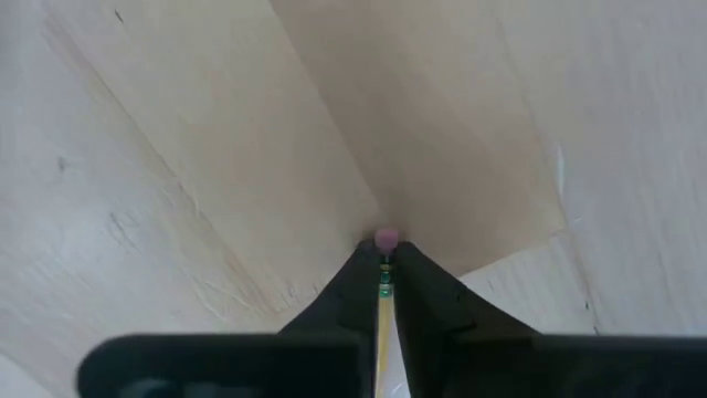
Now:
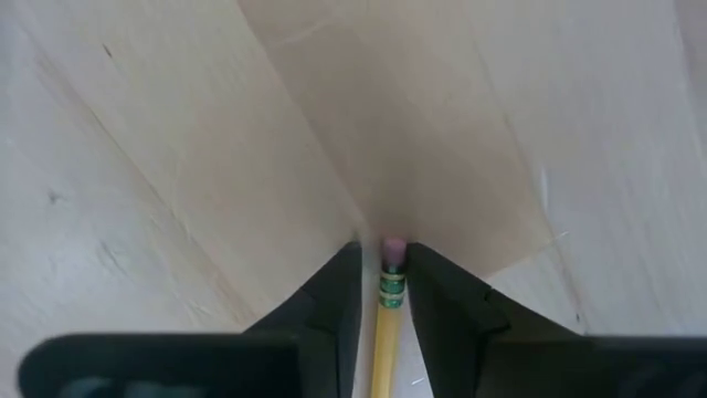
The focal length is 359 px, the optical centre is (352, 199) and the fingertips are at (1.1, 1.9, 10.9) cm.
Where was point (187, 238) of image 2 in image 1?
[196, 212]
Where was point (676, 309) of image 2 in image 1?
[688, 302]
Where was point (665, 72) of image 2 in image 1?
out of view
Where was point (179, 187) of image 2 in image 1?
[190, 160]
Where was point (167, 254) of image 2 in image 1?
[176, 228]
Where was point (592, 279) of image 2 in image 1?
[604, 267]
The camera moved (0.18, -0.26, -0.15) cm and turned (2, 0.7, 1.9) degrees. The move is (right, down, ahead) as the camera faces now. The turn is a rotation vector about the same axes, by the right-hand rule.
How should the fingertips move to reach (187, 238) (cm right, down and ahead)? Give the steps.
Same point in image 1: (196, 212)
Lens distortion: small
Without the rotation = (196, 212) rotated by (-2, -0.7, -1.9) degrees = (191, 230)
Parallax in y = 230 − 238 = -8 px, too small to triangulate
Depth ≈ 10.4 cm
Right of the camera = (x − centre x) × depth / focal length = (187 − 352) × 10.4 / 359 = -4.8 cm
Down from the camera = (y − centre y) × depth / focal length = (238 − 199) × 10.4 / 359 = 1.1 cm
Offset = (right, down, depth) − fingertips = (-4.8, 1.1, 10.4) − (1.1, 1.9, 10.9) = (-5.9, -0.8, -0.5) cm
Between the fingers? no
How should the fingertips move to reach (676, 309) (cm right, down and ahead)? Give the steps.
Same point in image 1: (688, 302)
Lens distortion: small, but the point shifts too little to triangulate reliably
Depth ≈ 11.5 cm
Right of the camera = (x − centre x) × depth / focal length = (676 − 352) × 11.5 / 359 = 10.4 cm
Down from the camera = (y − centre y) × depth / focal length = (309 − 199) × 11.5 / 359 = 3.5 cm
Offset = (right, down, depth) − fingertips = (10.4, 3.5, 11.5) − (1.1, 1.9, 10.9) = (9.3, 1.6, 0.6) cm
Between the fingers? no
